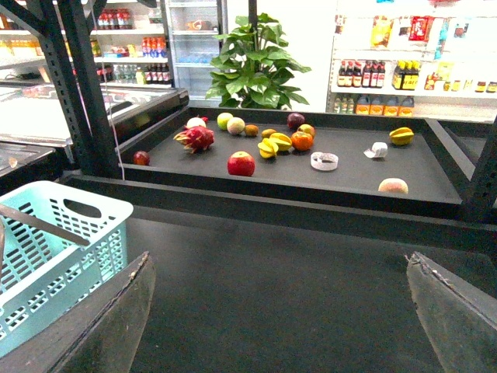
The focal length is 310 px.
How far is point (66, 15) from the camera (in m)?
0.748
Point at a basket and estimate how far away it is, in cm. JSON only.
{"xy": [50, 273], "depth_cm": 42.5}
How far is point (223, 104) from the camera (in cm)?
214.9
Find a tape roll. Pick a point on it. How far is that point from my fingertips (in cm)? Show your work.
Where the fingertips would meet: at (273, 259), depth ≈ 10.0 cm
Tape roll: at (321, 161), depth ≈ 110.9 cm
Ahead = object depth - fingertip depth = 110.9 - 10.0 = 100.9 cm
Right of the fingertips ≈ 25.4 cm
Down from the fingertips ≈ -12.7 cm
Total distance = √(ahead² + right² + down²) = √(100.9² + 25.4² + (-12.7)²) = 104.8 cm
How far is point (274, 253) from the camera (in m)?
0.720
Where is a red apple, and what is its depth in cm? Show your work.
Pixel: (241, 161)
Opposite edges: (228, 162), (255, 164)
Size in the image = √((255 - 228)² + (164 - 162)²) = 27 px
True size ≈ 9.0 cm
Depth = focal length · true size / size in the image = 310 · 9.0 / 27 = 103.3 cm
